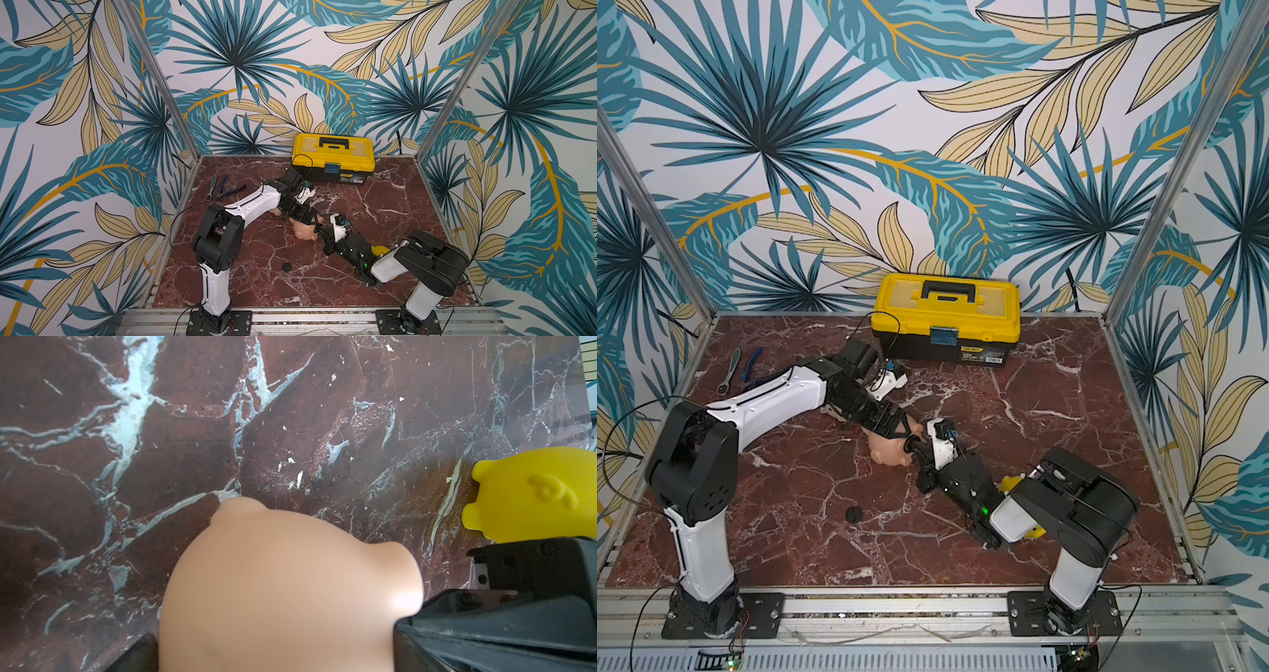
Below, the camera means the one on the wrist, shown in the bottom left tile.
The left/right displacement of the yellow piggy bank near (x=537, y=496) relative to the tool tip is 22.1 cm to the right.
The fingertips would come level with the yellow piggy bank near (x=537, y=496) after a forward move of 11.8 cm.
